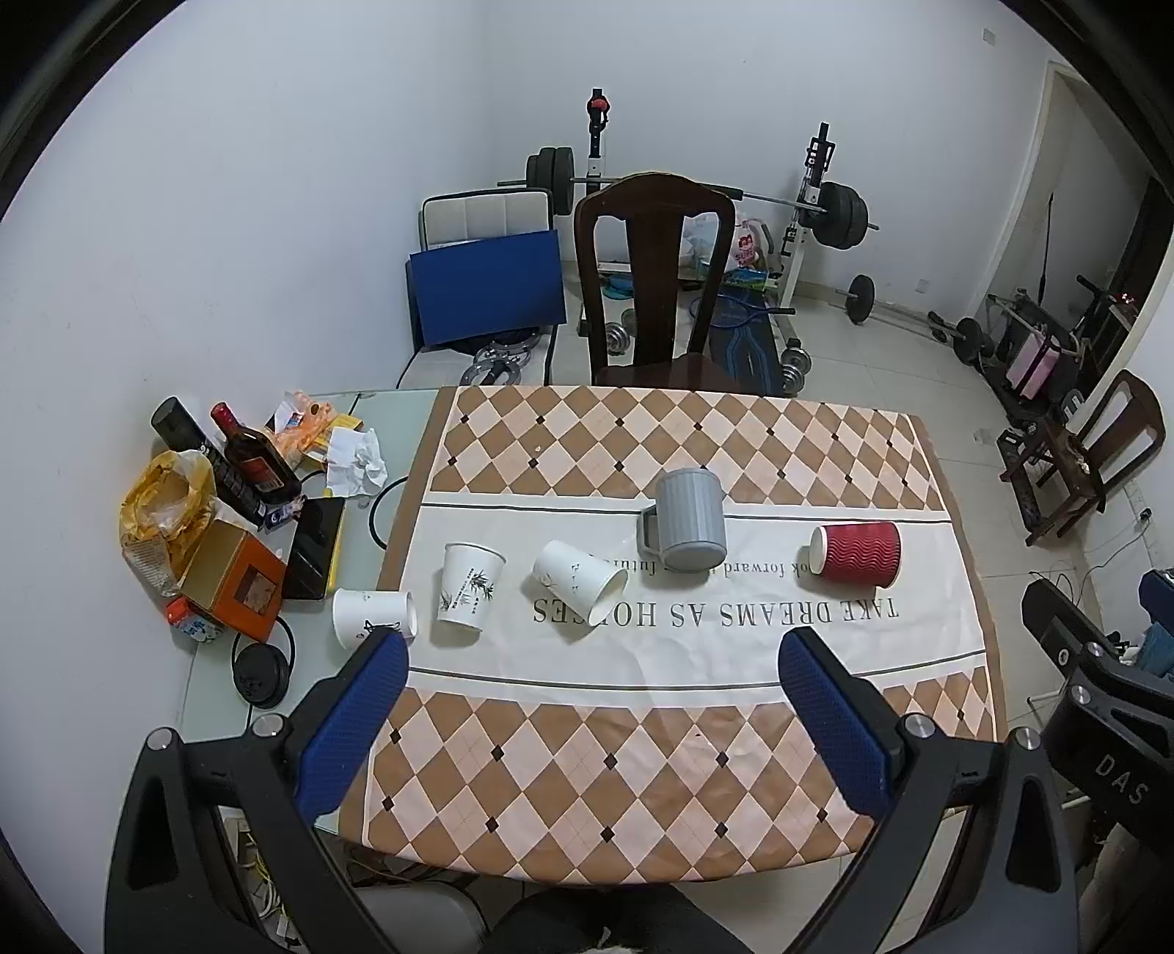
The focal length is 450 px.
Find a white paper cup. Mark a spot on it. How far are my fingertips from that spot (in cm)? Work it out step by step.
Where the fingertips would meet: at (589, 614), depth ~ 13.1 cm
White paper cup: at (585, 581), depth ~ 46.1 cm
Ahead = object depth - fingertip depth = 46.1 - 13.1 = 33.0 cm
Right of the fingertips ~ -0.5 cm
Down from the fingertips ~ 5.2 cm
Total distance = sqrt(ahead**2 + right**2 + down**2) = sqrt(33.0**2 + (-0.5)**2 + 5.2**2) = 33.4 cm
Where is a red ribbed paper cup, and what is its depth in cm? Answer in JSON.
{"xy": [862, 555], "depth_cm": 47.2}
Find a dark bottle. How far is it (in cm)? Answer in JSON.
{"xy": [242, 494], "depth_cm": 51.3}
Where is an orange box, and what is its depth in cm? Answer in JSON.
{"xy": [234, 574], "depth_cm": 40.6}
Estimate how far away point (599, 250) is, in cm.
211.8
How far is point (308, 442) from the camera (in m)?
0.62
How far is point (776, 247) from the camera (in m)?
1.99
